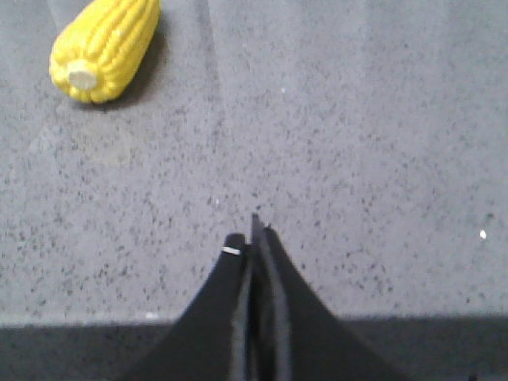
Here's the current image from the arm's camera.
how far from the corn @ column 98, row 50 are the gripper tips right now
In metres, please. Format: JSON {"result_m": 0.208}
